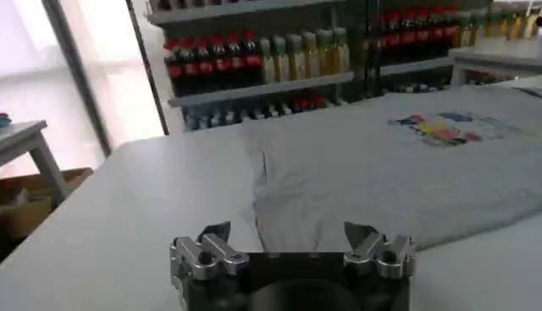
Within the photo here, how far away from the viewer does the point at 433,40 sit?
135.4cm

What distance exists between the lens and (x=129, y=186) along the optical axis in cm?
39.9

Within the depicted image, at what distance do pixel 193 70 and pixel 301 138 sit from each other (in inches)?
37.24

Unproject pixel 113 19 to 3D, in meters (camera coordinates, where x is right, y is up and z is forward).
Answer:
(-0.968, 0.855, 1.699)

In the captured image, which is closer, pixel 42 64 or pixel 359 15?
pixel 359 15

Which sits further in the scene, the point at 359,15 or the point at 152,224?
the point at 359,15

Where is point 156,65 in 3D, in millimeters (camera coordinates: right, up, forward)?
(-539, 437, 1298)

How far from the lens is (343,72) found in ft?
4.434

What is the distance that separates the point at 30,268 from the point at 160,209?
0.416 ft

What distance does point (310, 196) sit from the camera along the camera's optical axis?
32.3 cm

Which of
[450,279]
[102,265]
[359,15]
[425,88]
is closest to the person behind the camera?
[450,279]

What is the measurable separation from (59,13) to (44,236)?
6.166 ft

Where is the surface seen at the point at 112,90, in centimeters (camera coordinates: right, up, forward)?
(-107.0, 46.4, 186.2)

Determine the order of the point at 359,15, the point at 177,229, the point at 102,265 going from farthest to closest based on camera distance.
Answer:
the point at 359,15 → the point at 177,229 → the point at 102,265

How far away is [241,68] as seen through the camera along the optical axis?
129.6 centimetres

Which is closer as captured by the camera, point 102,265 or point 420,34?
point 102,265

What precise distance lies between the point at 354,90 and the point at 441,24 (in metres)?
0.515

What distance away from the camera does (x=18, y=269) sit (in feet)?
0.875

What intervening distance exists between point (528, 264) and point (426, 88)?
1.445 m

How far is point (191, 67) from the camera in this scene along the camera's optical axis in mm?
1255

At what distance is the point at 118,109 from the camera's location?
1918 mm

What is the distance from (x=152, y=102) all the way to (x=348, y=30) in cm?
135.9

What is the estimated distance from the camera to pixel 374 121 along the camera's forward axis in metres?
0.511
